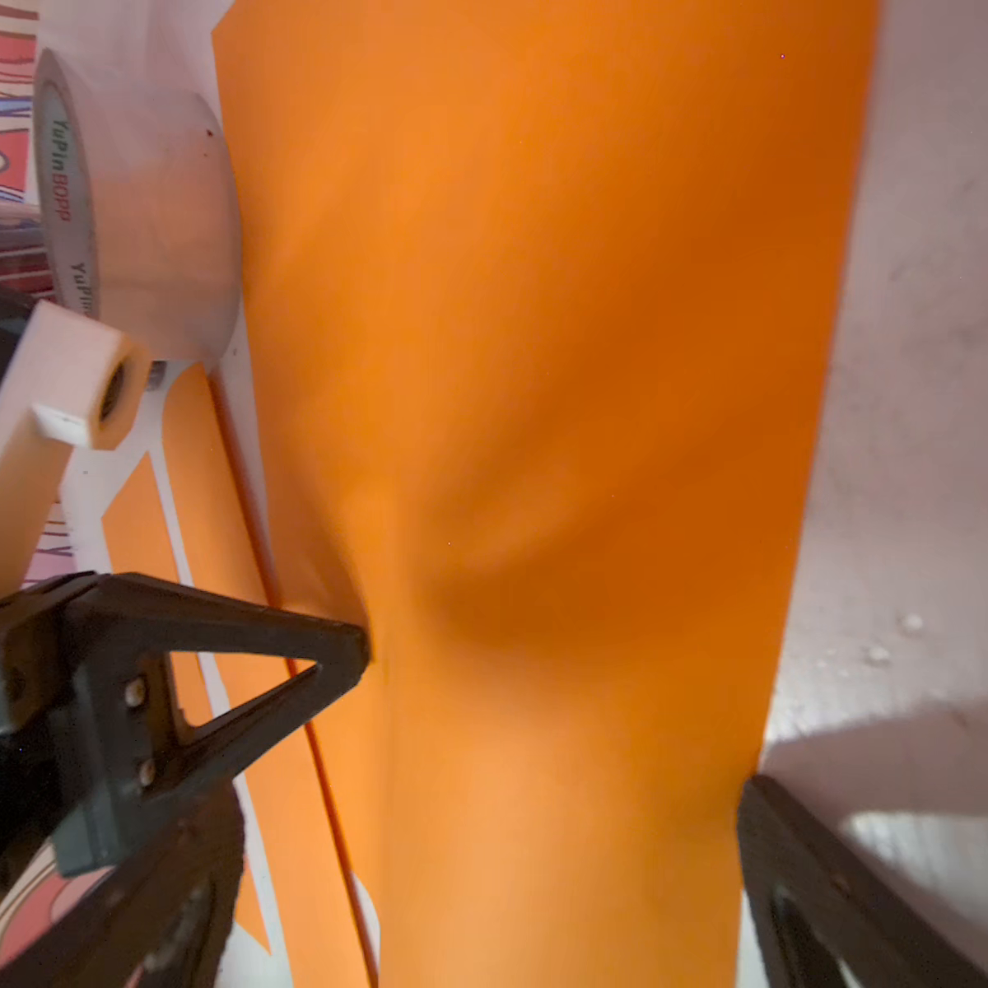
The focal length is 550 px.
Q1. To keep the tape roll in view, which half of the photo should you cover, the left or right?
A1. Right

Q2. Which of the image's two halves, right or left, should you print if you want the tape roll out of the print?
A2. Right

